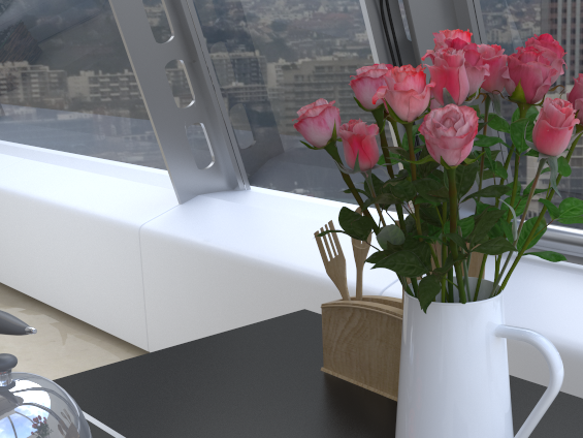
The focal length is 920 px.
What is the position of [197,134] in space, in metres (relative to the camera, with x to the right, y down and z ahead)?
(-0.45, -0.40, 4.45)

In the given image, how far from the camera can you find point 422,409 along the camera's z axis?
3.52ft

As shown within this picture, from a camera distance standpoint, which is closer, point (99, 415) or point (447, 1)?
point (99, 415)

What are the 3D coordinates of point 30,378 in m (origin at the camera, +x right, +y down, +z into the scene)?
(-0.36, 0.22, 1.33)

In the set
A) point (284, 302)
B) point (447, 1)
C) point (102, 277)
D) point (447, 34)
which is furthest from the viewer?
point (102, 277)

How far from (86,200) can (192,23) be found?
1.13 metres

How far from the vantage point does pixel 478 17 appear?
2.78m

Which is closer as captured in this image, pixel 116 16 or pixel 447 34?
pixel 447 34

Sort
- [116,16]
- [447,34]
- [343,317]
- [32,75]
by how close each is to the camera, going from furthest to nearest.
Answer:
[32,75], [116,16], [343,317], [447,34]

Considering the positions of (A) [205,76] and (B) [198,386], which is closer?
(B) [198,386]

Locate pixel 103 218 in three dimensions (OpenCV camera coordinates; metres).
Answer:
(-0.87, 0.00, 4.36)

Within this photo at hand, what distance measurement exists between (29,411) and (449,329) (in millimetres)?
597

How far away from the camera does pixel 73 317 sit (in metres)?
4.98

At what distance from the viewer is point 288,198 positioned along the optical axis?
13.3 feet

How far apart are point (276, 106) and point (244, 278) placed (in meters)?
0.78

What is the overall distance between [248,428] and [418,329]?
46 cm

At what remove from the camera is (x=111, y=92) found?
495 centimetres

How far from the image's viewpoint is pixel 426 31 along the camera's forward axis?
9.00 ft

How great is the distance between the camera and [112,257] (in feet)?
14.2

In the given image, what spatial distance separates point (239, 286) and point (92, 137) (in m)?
2.22

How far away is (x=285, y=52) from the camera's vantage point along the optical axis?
362 centimetres

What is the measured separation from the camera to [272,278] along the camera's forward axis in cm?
334

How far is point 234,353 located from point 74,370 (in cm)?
261
